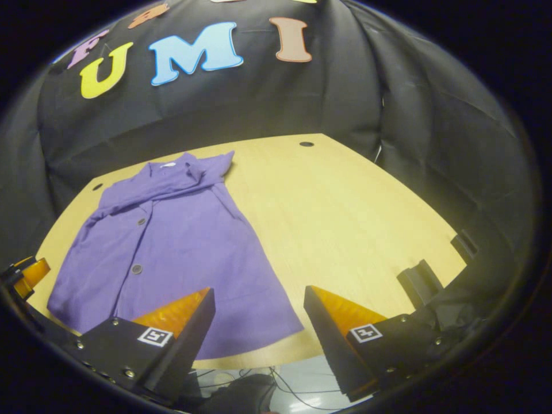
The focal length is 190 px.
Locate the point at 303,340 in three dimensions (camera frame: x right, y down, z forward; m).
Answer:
(0.033, 0.154, 0.141)

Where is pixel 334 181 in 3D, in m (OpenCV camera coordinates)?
(0.132, -0.064, 0.400)

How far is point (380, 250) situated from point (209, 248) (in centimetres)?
24.9

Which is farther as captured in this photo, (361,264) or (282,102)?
(282,102)

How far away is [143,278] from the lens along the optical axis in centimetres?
18.6

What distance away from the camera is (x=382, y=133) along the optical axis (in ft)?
2.069

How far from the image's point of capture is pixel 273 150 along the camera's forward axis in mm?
576

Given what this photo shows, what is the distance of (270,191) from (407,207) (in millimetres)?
294

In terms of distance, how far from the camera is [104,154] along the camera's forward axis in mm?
516

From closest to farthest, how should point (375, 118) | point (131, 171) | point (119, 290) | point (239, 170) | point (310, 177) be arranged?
point (119, 290)
point (310, 177)
point (239, 170)
point (131, 171)
point (375, 118)

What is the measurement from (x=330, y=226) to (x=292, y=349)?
0.684ft

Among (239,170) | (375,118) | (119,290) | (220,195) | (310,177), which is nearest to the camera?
(119,290)

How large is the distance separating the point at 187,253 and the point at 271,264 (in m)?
0.119

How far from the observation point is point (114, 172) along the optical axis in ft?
1.870

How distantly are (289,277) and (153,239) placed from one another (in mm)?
220

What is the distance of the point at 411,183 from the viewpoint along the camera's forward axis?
1.904 ft

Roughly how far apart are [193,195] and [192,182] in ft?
0.101

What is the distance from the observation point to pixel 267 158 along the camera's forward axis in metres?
0.516

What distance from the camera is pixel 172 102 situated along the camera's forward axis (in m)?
0.494

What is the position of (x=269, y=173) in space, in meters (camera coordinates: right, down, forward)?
(-0.014, -0.092, 0.442)

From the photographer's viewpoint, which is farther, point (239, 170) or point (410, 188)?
point (410, 188)

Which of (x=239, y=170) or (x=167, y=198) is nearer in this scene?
(x=167, y=198)

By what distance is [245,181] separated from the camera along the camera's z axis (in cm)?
41.2
